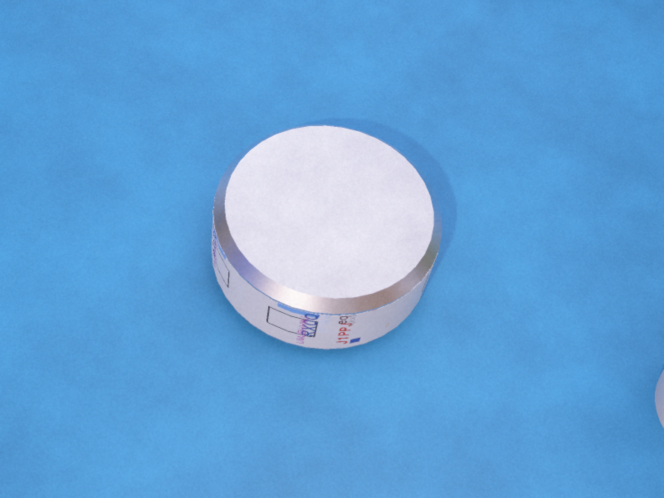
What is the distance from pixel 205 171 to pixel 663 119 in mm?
211

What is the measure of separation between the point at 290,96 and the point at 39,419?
0.178m

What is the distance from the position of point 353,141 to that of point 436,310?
73 mm

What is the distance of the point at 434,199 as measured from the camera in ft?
1.250

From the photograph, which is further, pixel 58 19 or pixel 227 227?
pixel 58 19

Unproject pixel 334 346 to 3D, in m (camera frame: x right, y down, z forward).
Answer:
(0.001, 0.036, 0.372)

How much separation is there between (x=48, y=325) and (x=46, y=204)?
54 mm

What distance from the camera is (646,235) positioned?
16.77 inches

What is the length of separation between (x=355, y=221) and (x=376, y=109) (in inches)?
3.67

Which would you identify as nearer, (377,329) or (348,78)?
(377,329)

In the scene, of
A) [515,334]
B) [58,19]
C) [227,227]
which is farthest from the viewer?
[58,19]

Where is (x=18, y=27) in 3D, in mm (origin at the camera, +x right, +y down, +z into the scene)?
(-138, -98, 447)

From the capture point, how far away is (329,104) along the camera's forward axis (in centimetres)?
44.4

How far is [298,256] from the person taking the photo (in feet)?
1.173

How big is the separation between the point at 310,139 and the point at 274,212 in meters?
0.037

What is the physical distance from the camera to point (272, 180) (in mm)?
374

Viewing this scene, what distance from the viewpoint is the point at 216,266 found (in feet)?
1.244

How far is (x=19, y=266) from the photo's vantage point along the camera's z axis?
38.2 cm

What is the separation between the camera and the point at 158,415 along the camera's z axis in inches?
14.02

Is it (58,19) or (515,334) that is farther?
(58,19)

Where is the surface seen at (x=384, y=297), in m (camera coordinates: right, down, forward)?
(0.018, 0.017, 0.355)

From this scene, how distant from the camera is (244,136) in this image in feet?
1.407

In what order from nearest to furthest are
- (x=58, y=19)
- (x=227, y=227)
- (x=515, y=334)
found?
(x=227, y=227) < (x=515, y=334) < (x=58, y=19)
